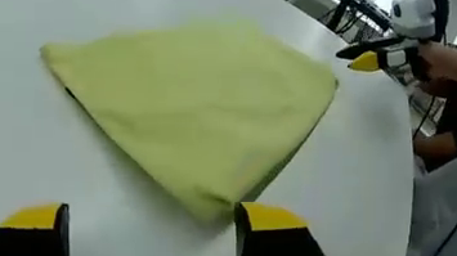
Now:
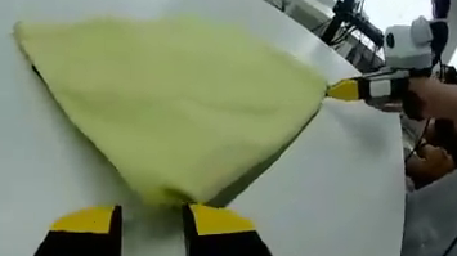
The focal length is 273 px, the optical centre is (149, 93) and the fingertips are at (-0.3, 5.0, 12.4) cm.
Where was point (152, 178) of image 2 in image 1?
[188, 185]
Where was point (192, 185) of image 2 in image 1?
[224, 188]
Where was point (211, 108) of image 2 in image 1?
[235, 116]
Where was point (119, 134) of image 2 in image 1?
[154, 147]
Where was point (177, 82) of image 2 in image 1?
[202, 94]
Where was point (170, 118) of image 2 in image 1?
[199, 130]
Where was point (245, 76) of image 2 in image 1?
[262, 80]
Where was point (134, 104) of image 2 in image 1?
[164, 116]
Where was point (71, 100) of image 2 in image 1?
[108, 121]
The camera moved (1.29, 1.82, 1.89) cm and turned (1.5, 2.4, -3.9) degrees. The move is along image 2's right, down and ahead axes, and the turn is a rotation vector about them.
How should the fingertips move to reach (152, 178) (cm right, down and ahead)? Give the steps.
Match in image 1: (188, 185)
Lens distortion: too large to triangulate
Estimated depth ~ 15.0 cm
Right of the camera = (x - centre x) * depth / focal length = (152 - 149) * 15.0 / 273 = 0.2 cm
Down from the camera = (y - centre y) * depth / focal length = (178 - 93) * 15.0 / 273 = 4.7 cm
Offset = (right, down, depth) - fingertips = (0.2, 4.7, 15.0) - (-0.3, 5.0, 12.4) = (0.5, -0.3, 2.6) cm
Is that point where the fingertips would close? no
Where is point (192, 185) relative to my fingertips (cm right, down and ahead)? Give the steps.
Match in image 1: (224, 188)
Lens distortion: too large to triangulate
Estimated depth ~ 15.4 cm
Right of the camera ~ 2.6 cm
Down from the camera ~ 5.5 cm
Offset = (right, down, depth) - fingertips = (2.6, 5.5, 15.4) - (-0.3, 5.0, 12.4) = (2.9, 0.5, 3.0) cm
Is that point where the fingertips would close? no
